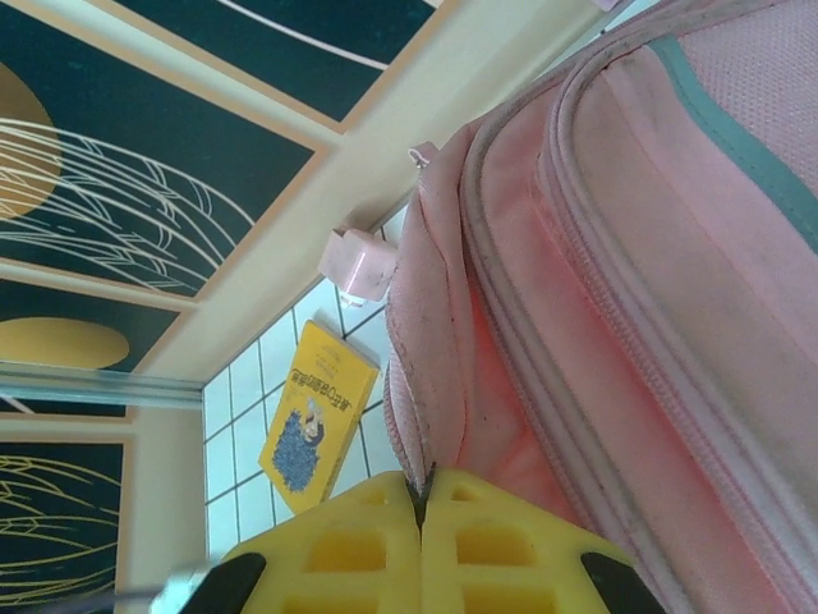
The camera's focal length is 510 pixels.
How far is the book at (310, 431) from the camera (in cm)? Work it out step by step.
Actual size ~ 20.9 cm
Opposite edges: (285, 499), (343, 343)
Size in the image = sqrt((343 - 285)**2 + (499 - 343)**2) = 166 px
Depth = focal length * actual size / size in the image = 510 * 20.9 / 166 = 64.2 cm
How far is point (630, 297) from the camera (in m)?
0.153
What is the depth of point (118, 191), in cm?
51.4
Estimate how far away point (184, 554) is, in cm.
79.5
